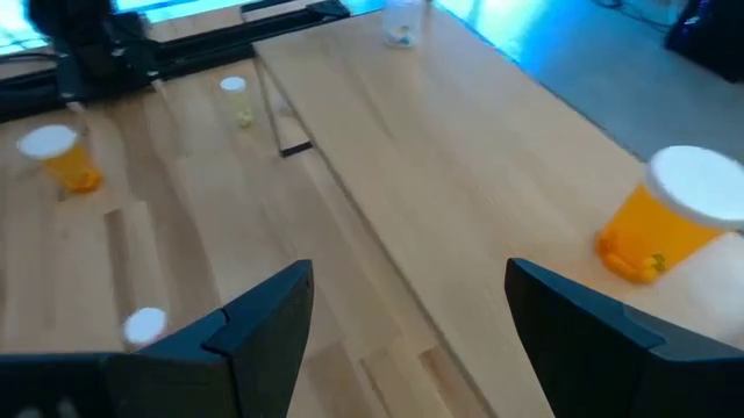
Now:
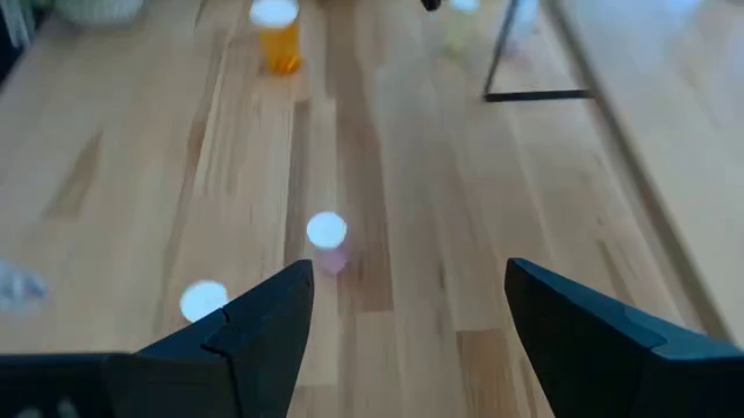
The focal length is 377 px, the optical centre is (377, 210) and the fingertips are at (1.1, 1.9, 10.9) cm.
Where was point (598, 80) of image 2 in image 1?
[310, 132]
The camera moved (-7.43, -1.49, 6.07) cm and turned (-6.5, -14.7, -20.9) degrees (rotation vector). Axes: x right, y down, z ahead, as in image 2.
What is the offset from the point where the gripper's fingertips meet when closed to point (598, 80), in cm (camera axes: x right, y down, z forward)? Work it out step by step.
In image 1: (310, 132)
Lens distortion: small
Corrected for the turn = (310, 132) rotated by (6.5, 14.7, 20.9) degrees = (446, 85)
Parallax in x = 446 - 598 = -152 px
Pixels from centre = 446 - 377 = 69 px
Depth = (focal length * move right - pixels from centre * move ahead) / parallax = (377 * (-7.43) - 69 * 6.07) / (-152) = (-2801.11 - 418.83) / (-152) = -3219.94 / (-152) = 21.2 cm
Right of the camera = (x - centre x) * depth / focal length = (598 - 377) * 21.2 / 377 = 12.4 cm
Down from the camera = (y - centre y) * depth / focal length = (80 - 210) * 21.2 / 377 = -7.3 cm
From the fingertips = (right, down, depth) - fingertips = (12.4, -7.3, 21.2) - (1.1, 1.9, 10.9) = (11.3, -9.2, 10.3) cm
Would closing now pinch that exact spot? no
